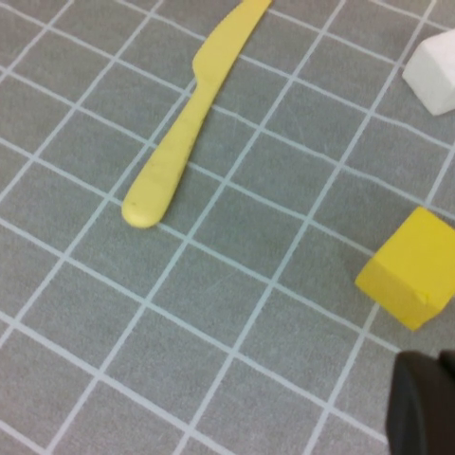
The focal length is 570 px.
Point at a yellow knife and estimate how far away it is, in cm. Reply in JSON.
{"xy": [148, 198], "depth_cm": 28.1}
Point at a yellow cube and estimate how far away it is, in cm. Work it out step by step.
Pixel: (425, 263)
Opposite edges: (387, 308), (452, 227)
Size in pixels = sqrt((452 - 387)**2 + (308 - 227)**2) = 104 px
Real size ~ 4.5 cm
Depth = focal length * real size / size in pixels = 570 * 4.5 / 104 = 24.7 cm
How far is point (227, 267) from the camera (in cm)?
27.5
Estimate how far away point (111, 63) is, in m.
0.325
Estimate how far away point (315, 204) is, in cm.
28.9
